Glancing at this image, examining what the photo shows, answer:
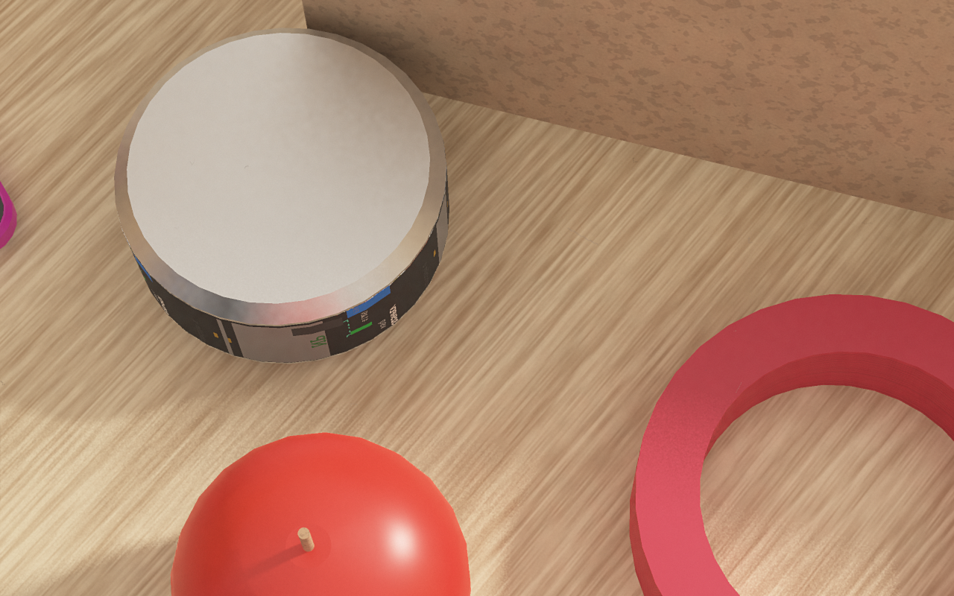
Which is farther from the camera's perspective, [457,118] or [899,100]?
[457,118]

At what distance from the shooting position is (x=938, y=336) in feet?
1.49

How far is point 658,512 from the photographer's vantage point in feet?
1.44

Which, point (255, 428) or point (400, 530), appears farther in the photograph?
point (255, 428)

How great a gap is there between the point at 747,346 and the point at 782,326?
0.035 ft

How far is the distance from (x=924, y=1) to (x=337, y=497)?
17.1 centimetres

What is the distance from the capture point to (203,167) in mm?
464

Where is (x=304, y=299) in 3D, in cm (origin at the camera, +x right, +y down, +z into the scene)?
(-4.2, 0.0, 44.9)

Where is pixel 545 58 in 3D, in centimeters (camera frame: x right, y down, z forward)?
(1.8, -6.2, 47.6)

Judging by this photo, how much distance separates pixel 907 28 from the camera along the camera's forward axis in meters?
0.42

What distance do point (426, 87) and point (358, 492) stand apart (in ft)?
0.48

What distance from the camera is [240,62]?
47.6cm

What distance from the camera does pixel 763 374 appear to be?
1.483ft

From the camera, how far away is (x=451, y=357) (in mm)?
480

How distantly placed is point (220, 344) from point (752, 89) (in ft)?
0.49

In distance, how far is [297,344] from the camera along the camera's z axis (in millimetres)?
464

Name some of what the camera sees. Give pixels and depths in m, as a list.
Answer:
- can (285,194): 0.461 m

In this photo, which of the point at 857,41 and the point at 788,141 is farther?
the point at 788,141
